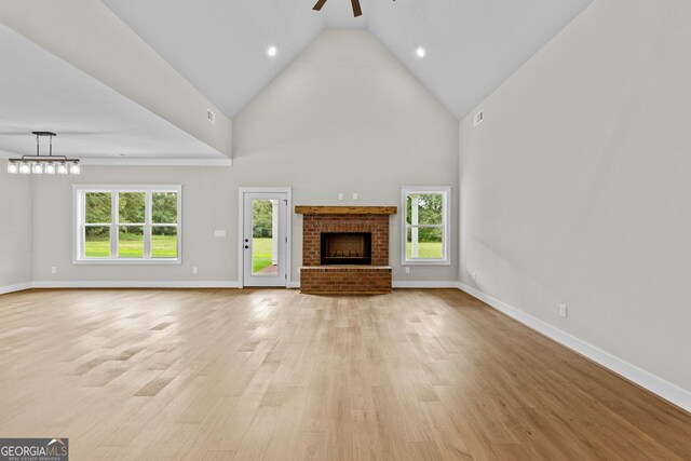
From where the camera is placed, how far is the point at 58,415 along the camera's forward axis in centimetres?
249

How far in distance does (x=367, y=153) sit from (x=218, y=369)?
5495mm

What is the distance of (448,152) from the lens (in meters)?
7.86

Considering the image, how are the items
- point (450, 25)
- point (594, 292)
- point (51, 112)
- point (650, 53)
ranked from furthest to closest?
point (450, 25), point (51, 112), point (594, 292), point (650, 53)

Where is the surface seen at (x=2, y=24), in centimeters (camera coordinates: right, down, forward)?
(-229, -138, 255)

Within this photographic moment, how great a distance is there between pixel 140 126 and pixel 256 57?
2.39m

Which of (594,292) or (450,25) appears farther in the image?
(450,25)

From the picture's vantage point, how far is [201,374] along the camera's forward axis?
3.22m

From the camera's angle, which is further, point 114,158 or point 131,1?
point 114,158

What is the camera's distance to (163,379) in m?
3.09

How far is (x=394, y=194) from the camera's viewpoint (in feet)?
25.6

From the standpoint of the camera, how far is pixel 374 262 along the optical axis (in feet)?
25.3

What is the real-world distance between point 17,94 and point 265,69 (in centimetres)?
403

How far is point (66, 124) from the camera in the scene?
199 inches

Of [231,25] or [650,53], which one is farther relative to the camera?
[231,25]

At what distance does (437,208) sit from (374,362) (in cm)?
508

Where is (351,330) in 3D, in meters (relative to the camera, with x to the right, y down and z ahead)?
(0.07, 1.21, 4.60)

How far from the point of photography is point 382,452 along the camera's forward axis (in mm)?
2078

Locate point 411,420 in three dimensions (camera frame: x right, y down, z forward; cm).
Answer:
(42, 121, 244)

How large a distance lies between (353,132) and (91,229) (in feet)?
18.7

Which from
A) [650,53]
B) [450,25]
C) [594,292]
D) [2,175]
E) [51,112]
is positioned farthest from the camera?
[2,175]

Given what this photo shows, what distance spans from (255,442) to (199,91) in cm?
541

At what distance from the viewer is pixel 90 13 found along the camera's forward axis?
11.1 ft
